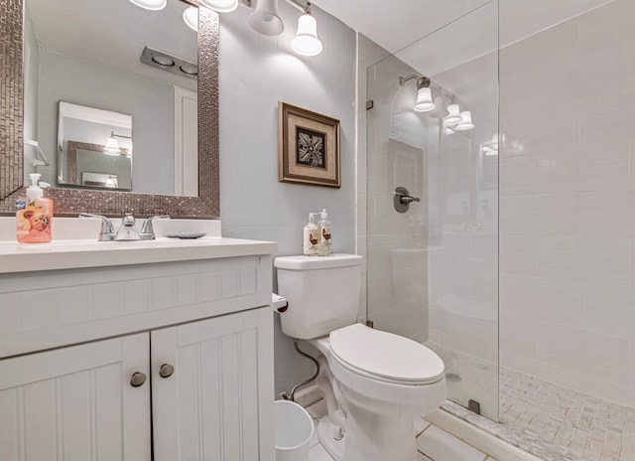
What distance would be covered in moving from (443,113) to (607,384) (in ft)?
5.52

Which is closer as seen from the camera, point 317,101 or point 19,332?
point 19,332

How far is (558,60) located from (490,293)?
1411mm

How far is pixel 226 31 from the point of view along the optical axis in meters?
1.20

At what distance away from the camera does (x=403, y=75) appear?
173cm

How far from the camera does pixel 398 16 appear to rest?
1.56 m

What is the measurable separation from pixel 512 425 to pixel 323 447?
0.82 metres

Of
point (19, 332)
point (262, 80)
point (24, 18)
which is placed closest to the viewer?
point (19, 332)

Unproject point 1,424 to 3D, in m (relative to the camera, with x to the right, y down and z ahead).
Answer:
(-0.54, 0.33, 0.49)

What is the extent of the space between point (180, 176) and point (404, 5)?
1435 mm

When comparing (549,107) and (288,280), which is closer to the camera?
(288,280)

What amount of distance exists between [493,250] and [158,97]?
5.38ft

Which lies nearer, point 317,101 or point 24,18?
point 24,18

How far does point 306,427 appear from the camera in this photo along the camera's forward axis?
1140mm

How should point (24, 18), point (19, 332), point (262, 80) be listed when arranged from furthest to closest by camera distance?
point (262, 80)
point (24, 18)
point (19, 332)

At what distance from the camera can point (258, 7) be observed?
3.80 ft

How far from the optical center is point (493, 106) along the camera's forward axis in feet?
4.61

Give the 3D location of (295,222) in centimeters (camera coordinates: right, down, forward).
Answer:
(-11, -4, 142)

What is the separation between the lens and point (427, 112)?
1702mm

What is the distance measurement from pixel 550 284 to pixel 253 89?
76.2 inches

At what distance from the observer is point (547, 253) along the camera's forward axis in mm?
1665

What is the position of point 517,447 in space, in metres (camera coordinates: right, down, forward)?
(0.77, 0.84, 1.09)

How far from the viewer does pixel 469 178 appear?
1.52 m
